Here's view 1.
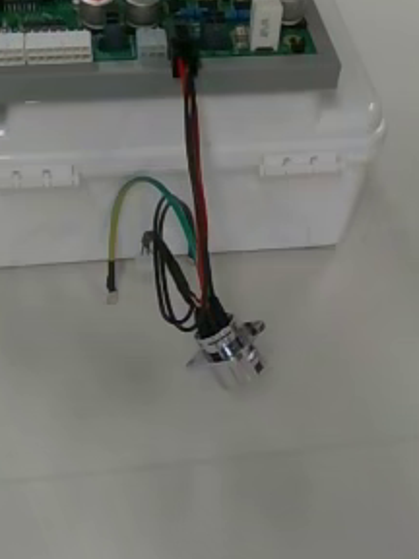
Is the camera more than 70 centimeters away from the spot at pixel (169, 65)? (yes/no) no
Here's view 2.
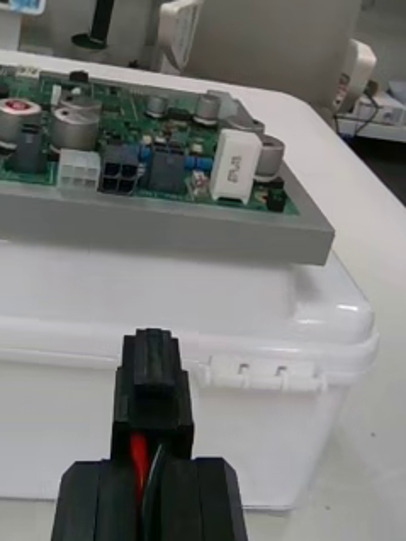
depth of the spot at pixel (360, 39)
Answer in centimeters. 320.9 centimeters
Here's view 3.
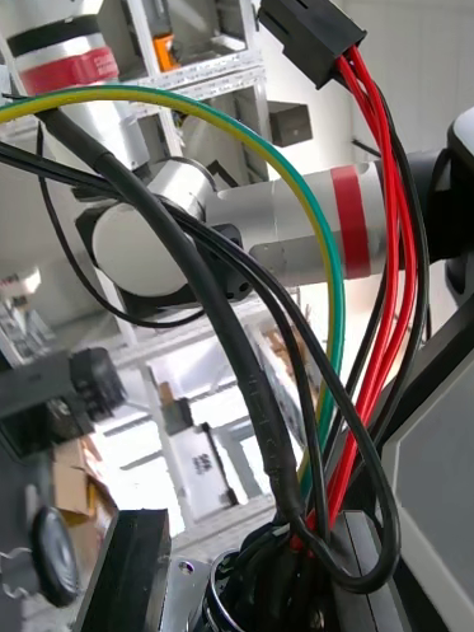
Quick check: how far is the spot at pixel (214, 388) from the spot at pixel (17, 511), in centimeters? 136.9 centimeters
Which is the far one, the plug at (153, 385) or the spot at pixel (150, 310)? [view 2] the spot at pixel (150, 310)
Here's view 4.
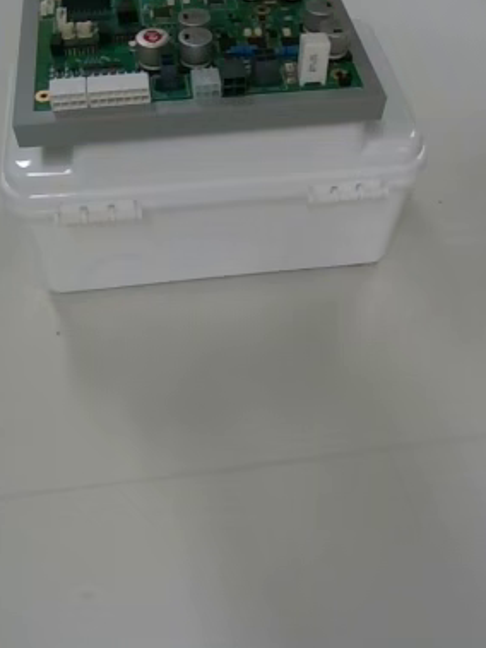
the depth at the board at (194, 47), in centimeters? 34.8 centimeters
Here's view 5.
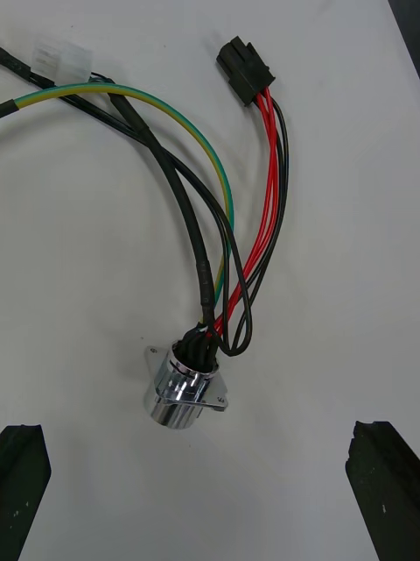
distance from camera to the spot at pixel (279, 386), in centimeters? 17.2 centimeters
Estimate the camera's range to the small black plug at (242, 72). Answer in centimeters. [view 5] 15.2 centimeters
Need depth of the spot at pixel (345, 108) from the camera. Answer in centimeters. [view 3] 304.5 centimeters
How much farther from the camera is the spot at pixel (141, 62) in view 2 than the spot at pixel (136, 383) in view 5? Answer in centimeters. 263.7 centimeters
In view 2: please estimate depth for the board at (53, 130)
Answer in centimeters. 25.5 centimeters
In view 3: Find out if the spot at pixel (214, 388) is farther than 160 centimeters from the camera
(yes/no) yes
